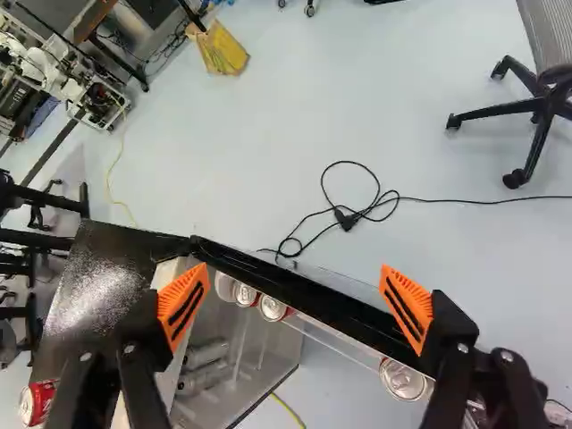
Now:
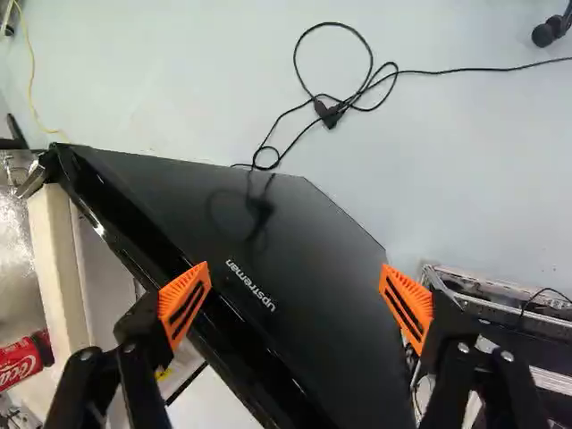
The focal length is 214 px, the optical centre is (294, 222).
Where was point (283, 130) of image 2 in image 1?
[307, 227]
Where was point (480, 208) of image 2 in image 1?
[483, 315]
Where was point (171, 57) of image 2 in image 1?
[230, 167]
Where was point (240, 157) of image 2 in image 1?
[268, 244]
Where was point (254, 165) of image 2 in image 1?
[279, 252]
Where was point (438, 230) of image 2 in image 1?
hidden
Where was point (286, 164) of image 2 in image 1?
[307, 254]
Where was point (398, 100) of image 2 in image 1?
[400, 216]
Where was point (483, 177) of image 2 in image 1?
[481, 286]
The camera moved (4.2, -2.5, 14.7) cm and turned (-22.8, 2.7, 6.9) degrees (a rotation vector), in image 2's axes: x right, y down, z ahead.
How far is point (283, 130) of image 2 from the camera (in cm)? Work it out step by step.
Same point in image 1: (307, 227)
Lens distortion: small
Without the rotation = (307, 227) rotated by (22.8, -2.7, -6.9) degrees = (292, 137)
Shift in x = 292 - 283 = 9 px, too small to triangulate
Depth ≈ 95.5 cm
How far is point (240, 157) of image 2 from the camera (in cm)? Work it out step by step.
Same point in image 1: (268, 244)
Lens distortion: small
Without the rotation = (268, 244) rotated by (22.8, -2.7, -6.9) degrees = (254, 161)
Shift in x = 254 - 240 = 14 px
Pixels from centre = 254 - 294 = -40 px
Depth = (focal length · move right - pixels from centre · move ahead) / shift = (214 · 4.2 - (-40) · 14.7) / 14 = (898.8 - (-588)) / 14 = 1486.8 / 14 = 106.2 cm
